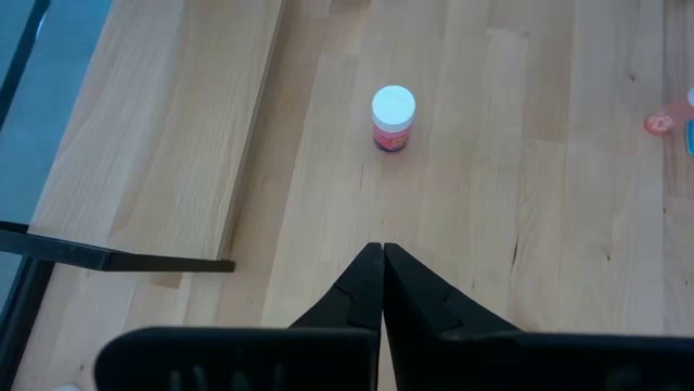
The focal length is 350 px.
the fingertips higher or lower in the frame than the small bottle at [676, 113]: Lower
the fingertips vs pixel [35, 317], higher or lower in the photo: Higher
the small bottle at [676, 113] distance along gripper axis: 0.253 m
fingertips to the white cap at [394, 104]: 0.233 m
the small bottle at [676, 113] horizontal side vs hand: Right
